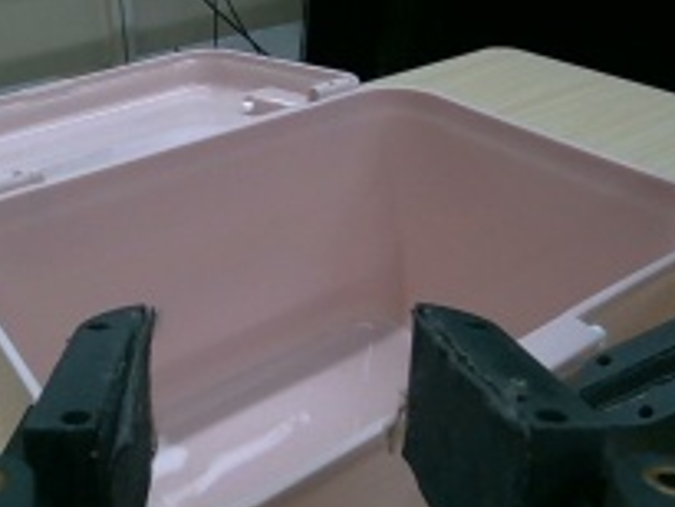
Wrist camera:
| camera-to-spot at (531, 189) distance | 30cm |
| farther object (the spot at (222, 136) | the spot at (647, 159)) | the spot at (647, 159) |
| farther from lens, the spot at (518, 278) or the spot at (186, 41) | the spot at (186, 41) |
